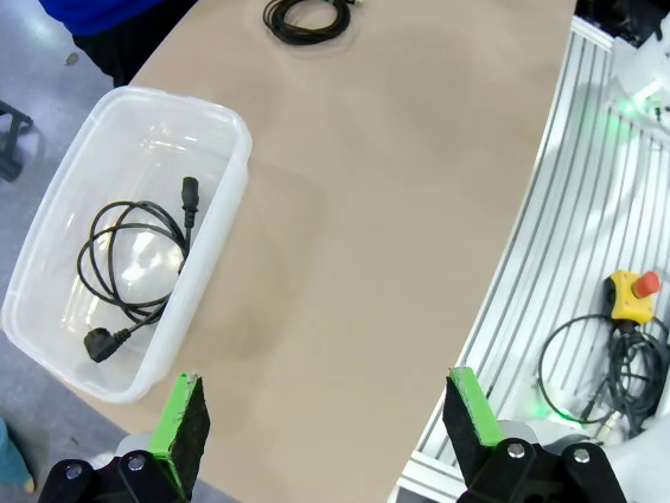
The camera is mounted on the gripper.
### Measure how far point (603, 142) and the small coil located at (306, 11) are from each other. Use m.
~0.612 metres

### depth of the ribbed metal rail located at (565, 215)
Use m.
~0.689 metres

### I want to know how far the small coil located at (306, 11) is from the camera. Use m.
~0.618 metres

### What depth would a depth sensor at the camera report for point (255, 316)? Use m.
~0.499 metres

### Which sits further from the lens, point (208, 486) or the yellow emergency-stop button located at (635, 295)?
point (208, 486)

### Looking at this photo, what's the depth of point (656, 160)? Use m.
~0.719 metres

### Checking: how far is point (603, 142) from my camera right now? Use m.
~0.726 metres

